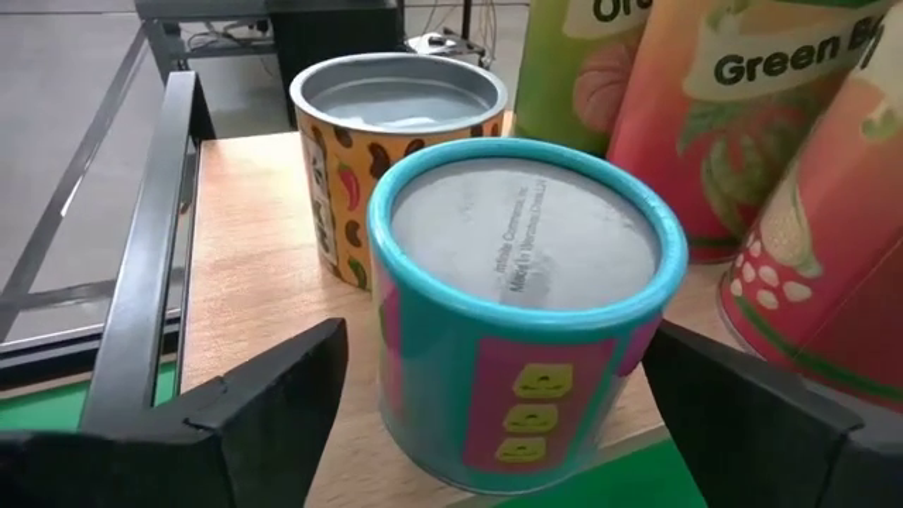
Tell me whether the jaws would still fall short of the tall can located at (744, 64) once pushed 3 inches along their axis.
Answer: no
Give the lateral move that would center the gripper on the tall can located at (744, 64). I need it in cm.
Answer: right: 7.2 centimeters
